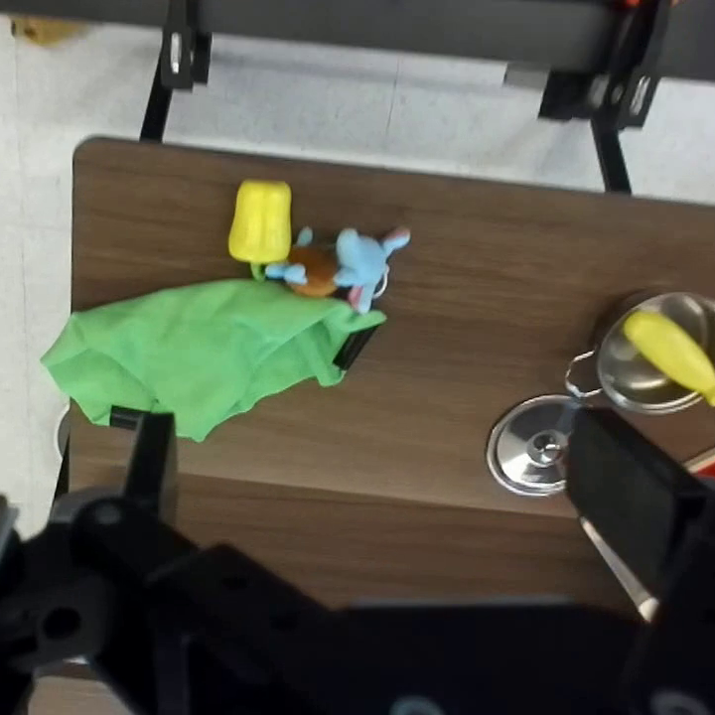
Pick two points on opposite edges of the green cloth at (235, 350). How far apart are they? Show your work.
Physical span ~ 26.7 cm
Edges: (67, 394), (381, 313)
Apparent span = sqrt((381 - 67)**2 + (394 - 313)**2) = 324 px
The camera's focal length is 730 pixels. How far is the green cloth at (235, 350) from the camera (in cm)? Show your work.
Depth = focal length * physical span / apparent span = 730 * 26.7 / 324 = 60.2 cm
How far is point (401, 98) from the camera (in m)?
1.15
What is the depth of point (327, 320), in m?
0.54
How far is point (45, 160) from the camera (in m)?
1.22
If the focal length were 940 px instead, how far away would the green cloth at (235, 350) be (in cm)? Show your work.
Depth = focal length * physical span / apparent span = 940 * 26.7 / 324 = 77.5 cm
